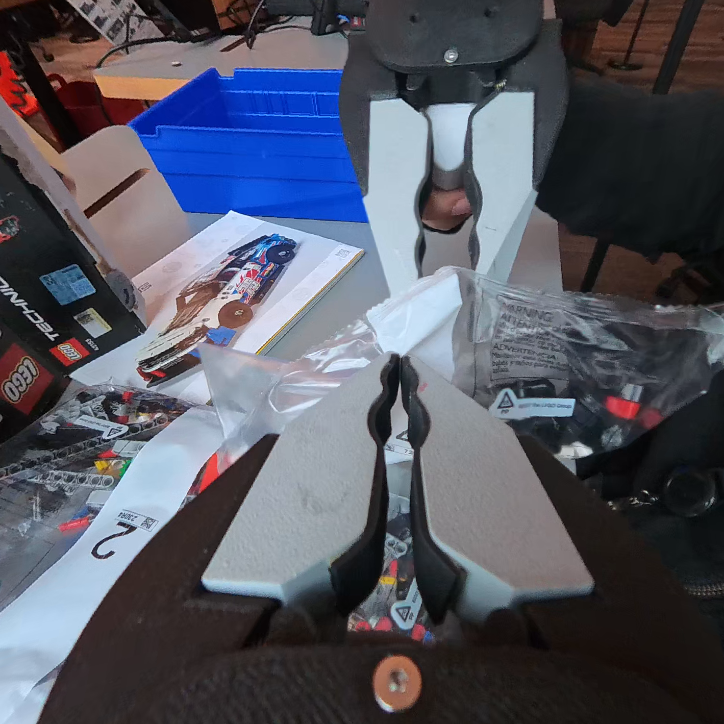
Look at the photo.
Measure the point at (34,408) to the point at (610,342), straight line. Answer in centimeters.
39.7 cm
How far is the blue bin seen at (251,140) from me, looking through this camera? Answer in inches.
18.5 in
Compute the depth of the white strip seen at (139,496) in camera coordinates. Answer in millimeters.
239 mm
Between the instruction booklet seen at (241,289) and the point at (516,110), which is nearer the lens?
the point at (516,110)
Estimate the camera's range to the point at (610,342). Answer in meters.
0.139 m
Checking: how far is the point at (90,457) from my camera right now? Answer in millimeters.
260 mm
